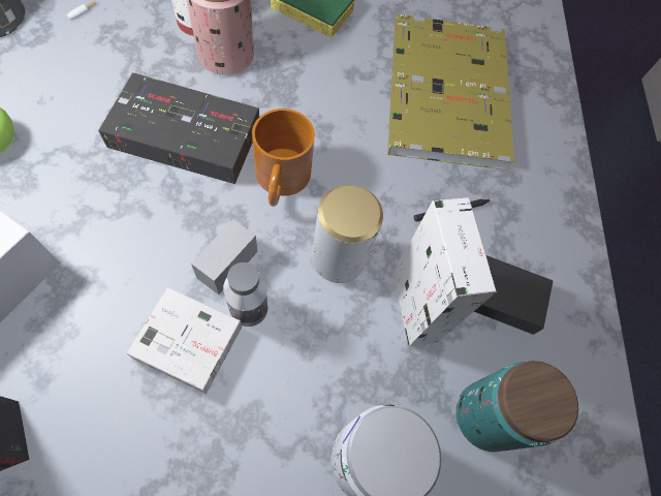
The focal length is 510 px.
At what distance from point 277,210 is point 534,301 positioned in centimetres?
32.5

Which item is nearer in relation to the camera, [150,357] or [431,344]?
[150,357]

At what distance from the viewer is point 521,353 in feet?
1.94

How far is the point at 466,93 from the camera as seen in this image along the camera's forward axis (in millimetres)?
720

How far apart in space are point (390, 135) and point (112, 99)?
14.87 inches

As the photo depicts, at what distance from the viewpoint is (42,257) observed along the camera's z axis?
552 millimetres

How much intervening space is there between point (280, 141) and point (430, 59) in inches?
10.37

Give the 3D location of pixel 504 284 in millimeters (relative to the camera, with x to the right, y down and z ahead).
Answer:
(203, 43, 595)

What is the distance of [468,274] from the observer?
0.43 meters

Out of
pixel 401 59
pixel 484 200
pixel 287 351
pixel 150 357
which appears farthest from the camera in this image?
pixel 401 59

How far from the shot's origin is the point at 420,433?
16.76 inches

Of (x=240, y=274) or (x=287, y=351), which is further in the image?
(x=287, y=351)

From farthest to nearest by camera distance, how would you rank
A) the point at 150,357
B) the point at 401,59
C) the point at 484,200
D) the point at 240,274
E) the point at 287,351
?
1. the point at 401,59
2. the point at 484,200
3. the point at 287,351
4. the point at 150,357
5. the point at 240,274

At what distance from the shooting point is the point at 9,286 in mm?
532

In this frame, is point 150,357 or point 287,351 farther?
point 287,351

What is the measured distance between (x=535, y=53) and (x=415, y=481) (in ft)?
2.20

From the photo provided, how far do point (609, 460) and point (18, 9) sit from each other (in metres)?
0.94

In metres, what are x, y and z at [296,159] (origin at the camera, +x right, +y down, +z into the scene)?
(-0.038, -0.101, 0.582)

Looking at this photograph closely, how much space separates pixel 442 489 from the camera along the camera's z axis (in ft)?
1.72

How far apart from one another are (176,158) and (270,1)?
0.33 metres

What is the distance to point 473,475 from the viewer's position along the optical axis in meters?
0.53

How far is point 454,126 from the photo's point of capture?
0.69m

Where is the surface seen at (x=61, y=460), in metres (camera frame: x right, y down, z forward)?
(-0.266, 0.209, 0.503)
